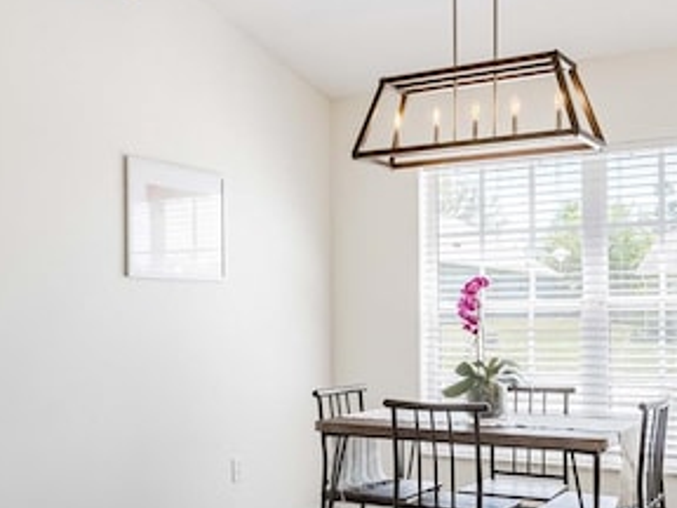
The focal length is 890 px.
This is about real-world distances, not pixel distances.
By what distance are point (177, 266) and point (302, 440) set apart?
133 centimetres

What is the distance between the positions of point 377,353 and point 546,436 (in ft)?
5.98

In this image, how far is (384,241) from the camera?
196 inches

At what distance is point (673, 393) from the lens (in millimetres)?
4123

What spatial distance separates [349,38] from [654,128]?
1557mm

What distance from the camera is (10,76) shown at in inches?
132

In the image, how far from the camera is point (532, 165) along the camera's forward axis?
15.0 feet

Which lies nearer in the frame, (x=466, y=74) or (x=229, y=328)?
(x=466, y=74)

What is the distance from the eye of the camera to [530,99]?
457 centimetres

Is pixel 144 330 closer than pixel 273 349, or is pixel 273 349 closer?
pixel 144 330

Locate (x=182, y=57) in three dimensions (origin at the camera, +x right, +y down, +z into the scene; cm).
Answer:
(-71, -88, 415)

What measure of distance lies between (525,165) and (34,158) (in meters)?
2.42

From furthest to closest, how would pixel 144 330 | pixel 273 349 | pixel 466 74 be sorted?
pixel 273 349 > pixel 144 330 > pixel 466 74

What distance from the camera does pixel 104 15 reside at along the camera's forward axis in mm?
3761

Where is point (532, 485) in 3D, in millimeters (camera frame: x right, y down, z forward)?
(873, 1042, 3913)

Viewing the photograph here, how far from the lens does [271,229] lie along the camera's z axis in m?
4.65

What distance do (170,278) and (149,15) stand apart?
114 cm

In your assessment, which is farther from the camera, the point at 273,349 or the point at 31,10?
the point at 273,349

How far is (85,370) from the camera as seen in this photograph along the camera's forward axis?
355 centimetres

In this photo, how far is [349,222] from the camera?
16.7 feet

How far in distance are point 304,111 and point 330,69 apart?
28cm

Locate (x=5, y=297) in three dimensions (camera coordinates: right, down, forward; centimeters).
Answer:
(-120, 16, 327)

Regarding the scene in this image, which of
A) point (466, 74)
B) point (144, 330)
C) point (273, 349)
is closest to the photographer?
point (466, 74)
